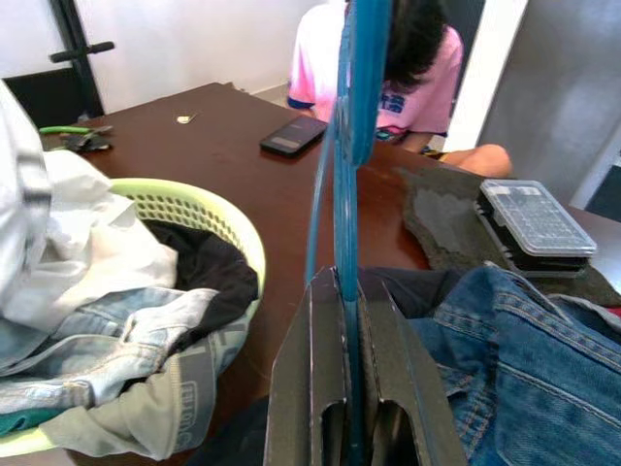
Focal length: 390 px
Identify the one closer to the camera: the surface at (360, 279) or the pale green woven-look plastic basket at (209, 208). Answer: surface at (360, 279)
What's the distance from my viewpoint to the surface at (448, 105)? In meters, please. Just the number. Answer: 1.003
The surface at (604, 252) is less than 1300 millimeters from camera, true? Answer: yes
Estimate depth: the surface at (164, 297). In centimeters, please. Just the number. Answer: 36.0
